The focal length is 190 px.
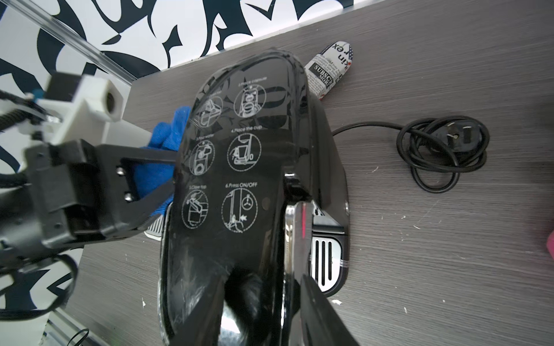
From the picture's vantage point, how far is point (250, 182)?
0.342ft

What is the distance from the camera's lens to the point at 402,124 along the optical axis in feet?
0.956

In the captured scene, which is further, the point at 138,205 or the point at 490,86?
the point at 490,86

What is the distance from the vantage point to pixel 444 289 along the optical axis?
23.0cm

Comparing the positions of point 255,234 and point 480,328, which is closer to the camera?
point 255,234

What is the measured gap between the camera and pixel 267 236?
3.57 inches

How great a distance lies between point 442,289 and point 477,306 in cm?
3.0

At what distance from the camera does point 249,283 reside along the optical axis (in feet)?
0.286

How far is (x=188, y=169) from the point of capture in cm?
12.8

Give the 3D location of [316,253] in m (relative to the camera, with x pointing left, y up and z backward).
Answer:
(-0.073, -0.110, -0.289)

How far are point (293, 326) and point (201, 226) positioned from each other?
64 mm

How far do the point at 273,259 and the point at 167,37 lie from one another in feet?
2.256

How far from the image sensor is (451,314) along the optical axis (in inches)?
8.78

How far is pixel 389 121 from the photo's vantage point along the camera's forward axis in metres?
0.300

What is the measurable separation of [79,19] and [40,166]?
0.699m

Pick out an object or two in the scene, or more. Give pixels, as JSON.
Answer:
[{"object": "coiled black power cord", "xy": [443, 156]}]

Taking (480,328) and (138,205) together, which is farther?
(480,328)

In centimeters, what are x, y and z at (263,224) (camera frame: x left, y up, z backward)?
(0.2, -2.3, -9.3)
